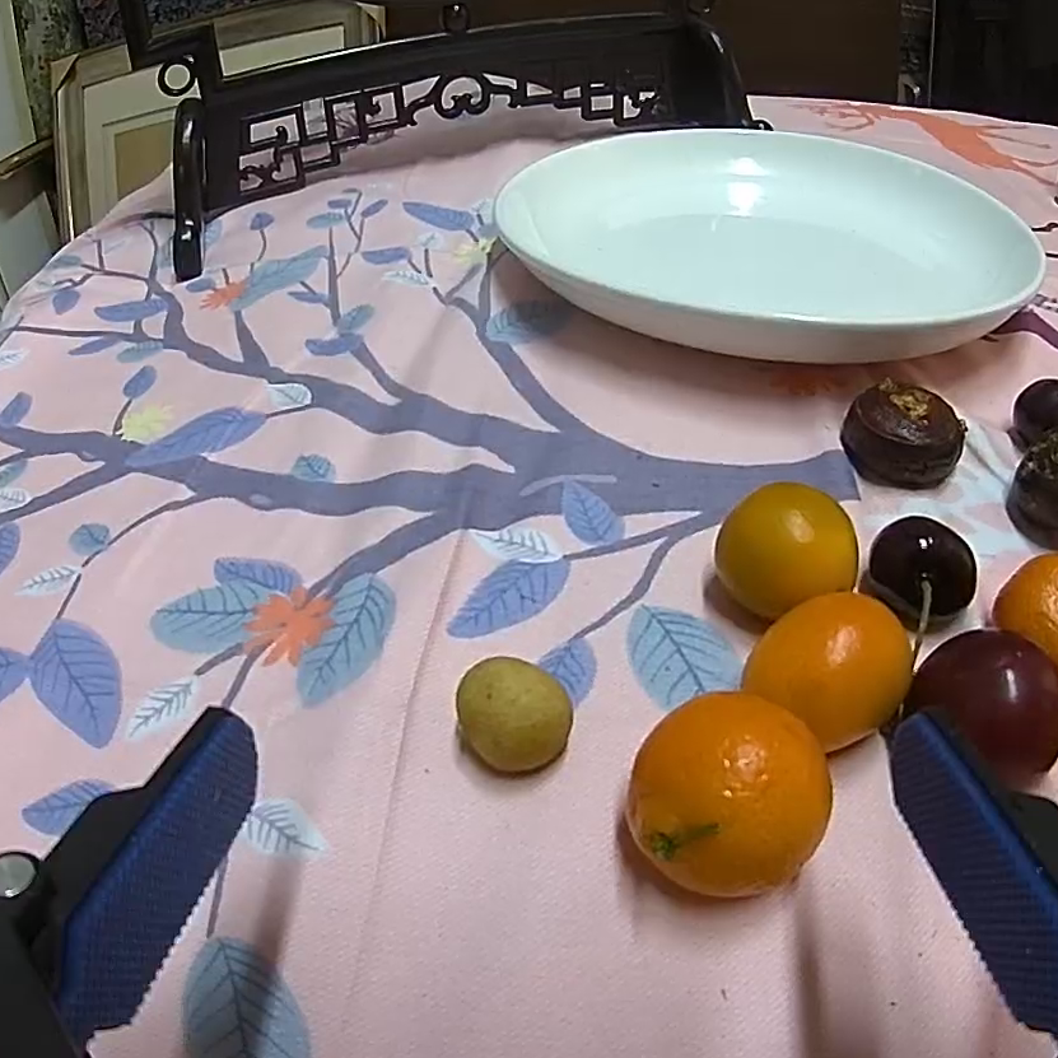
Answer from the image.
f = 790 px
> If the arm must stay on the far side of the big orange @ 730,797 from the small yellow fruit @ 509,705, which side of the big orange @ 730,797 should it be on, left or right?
Right.
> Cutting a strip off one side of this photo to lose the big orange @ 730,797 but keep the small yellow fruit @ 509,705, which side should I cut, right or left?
Right.
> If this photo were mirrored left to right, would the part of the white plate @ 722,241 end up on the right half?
No.
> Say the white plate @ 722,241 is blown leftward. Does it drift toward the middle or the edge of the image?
The middle.
